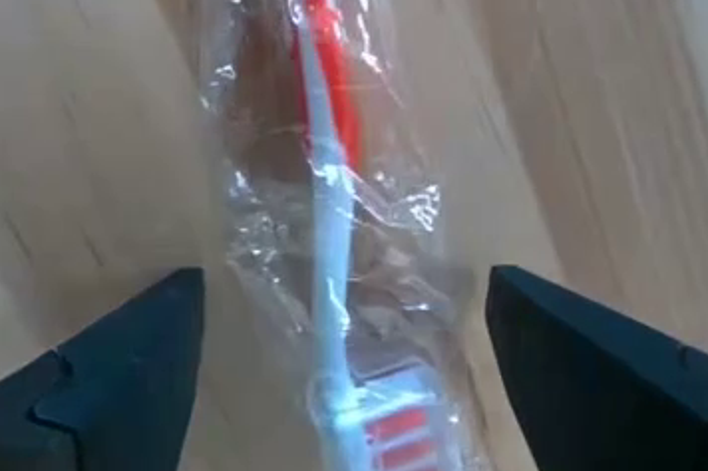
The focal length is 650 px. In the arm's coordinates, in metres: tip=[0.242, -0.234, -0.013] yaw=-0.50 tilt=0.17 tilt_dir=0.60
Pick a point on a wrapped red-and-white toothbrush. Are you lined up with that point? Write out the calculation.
Wrapped red-and-white toothbrush: pixel (323, 199)
Where the gripper would land: (358, 288)
Error right in the picture ≈ -0.007 m
Error up in the picture ≈ 0.017 m
Picture right, in the arm's axes = (cos(yaw), sin(yaw)) = (cos(-0.50), sin(-0.50)) = (0.878, -0.479)
Picture up, in the arm's axes = (-sin(yaw), cos(yaw)) = (0.479, 0.878)
Move = error right × picture right + error up × picture up = -0.007 × (0.878, -0.479) + 0.017 × (0.479, 0.878) = (0.002, 0.018) m
Goal = tip + move = (0.242, -0.234) + (0.002, 0.018) = (0.244, -0.216) m
Distance to move = √(0.002² + 0.018²) = 0.018 m
Lined up (within 0.02 m)? 0.018 < 0.02, so yes
